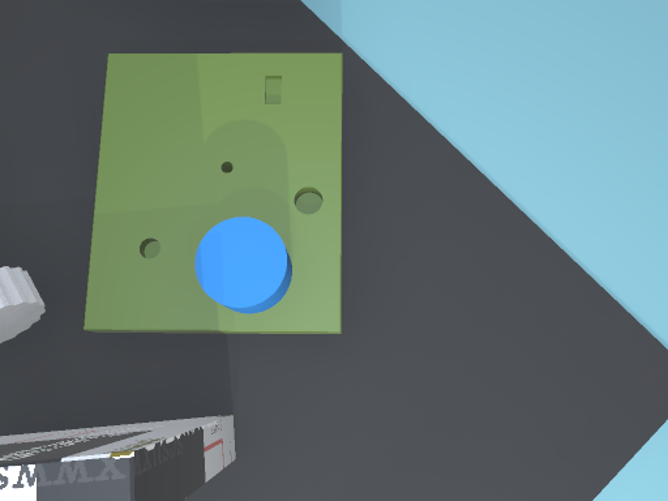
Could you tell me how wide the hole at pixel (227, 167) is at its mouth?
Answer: around 0.6 cm
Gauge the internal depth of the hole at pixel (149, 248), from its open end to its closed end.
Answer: around 0.7 cm
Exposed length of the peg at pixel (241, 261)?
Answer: around 2.6 cm
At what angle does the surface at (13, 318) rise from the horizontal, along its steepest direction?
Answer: around 90 degrees
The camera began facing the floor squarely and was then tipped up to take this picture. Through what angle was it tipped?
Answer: around 12 degrees
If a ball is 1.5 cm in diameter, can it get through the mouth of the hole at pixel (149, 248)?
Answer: no
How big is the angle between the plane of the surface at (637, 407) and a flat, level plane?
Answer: around 0 degrees
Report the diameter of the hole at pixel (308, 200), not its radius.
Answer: around 1.3 cm
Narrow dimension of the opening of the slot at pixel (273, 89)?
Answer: around 0.8 cm
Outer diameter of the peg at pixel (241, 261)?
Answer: around 3.9 cm
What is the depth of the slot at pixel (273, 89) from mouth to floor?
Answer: around 0.3 cm
